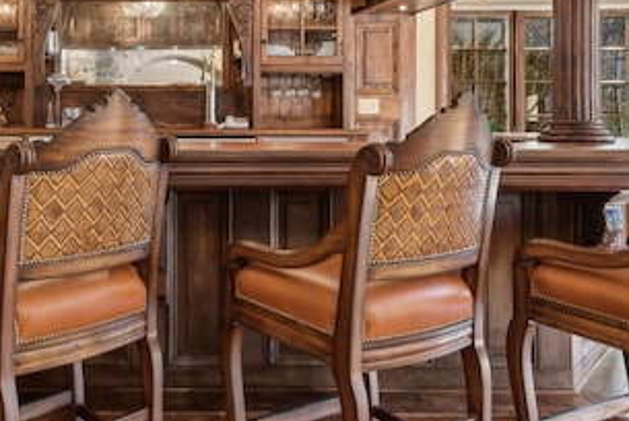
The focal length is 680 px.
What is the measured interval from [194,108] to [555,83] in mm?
3798

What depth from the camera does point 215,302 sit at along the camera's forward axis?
2.47 meters

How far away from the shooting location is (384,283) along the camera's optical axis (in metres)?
1.71

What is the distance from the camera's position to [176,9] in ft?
19.4

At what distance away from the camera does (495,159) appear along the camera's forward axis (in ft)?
5.73

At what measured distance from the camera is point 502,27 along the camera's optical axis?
6836 millimetres

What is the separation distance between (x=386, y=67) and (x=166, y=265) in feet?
14.4

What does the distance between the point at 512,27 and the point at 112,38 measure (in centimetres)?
382

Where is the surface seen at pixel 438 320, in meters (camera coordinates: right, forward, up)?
(0.28, 1.76, -0.26)

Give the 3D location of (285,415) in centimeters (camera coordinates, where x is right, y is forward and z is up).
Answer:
(-9, 189, -54)

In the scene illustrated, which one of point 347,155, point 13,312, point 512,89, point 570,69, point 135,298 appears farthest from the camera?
point 512,89

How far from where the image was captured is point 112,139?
56.4 inches

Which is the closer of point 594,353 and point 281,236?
point 281,236

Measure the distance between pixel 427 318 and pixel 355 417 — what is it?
30cm

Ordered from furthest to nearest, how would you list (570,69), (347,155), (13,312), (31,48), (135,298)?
(31,48), (570,69), (347,155), (135,298), (13,312)

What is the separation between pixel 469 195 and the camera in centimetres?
170

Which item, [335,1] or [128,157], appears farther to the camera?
[335,1]

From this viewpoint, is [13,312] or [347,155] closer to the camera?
[13,312]

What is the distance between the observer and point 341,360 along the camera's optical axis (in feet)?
5.29

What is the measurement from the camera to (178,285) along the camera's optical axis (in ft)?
8.01

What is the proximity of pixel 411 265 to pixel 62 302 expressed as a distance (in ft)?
2.64

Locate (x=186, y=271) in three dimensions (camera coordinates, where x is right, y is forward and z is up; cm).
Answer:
(-47, 245, -22)

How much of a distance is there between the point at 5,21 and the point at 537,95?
5.04 metres
